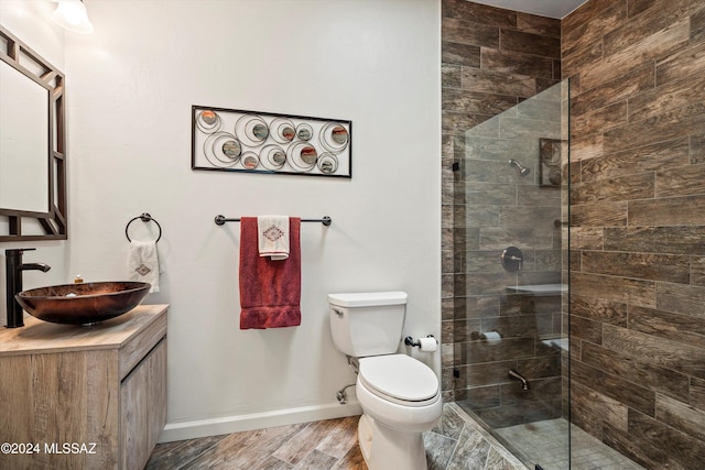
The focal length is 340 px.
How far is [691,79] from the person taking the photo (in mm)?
1582

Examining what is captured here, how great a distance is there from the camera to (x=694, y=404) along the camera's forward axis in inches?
59.6

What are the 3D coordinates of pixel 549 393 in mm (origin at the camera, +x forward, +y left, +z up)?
(1694, -994, -802)

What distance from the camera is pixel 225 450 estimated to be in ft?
5.69

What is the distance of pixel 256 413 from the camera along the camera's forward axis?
1.93m

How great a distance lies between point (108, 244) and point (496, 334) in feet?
7.18

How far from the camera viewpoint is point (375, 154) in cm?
212

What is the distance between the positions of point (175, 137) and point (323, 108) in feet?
2.77

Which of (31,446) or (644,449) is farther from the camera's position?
(644,449)

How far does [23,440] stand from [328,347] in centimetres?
133

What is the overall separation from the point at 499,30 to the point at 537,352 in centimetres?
207

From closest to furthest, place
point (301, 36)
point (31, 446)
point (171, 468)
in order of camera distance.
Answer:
point (31, 446) → point (171, 468) → point (301, 36)

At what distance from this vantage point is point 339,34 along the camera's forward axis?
2057 mm

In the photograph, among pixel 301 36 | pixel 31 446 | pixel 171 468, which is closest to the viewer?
pixel 31 446

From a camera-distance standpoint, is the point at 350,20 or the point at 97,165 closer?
the point at 97,165

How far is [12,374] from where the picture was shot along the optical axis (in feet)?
3.49

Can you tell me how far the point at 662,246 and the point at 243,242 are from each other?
84.5 inches

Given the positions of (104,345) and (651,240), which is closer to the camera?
(104,345)

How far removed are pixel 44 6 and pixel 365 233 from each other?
6.30 ft

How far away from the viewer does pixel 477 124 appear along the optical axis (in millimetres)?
2182

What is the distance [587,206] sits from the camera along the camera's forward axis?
2076mm

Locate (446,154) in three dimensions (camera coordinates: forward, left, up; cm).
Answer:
(222, -63, 53)

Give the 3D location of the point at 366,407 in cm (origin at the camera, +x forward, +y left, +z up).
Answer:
(149, -6, -77)
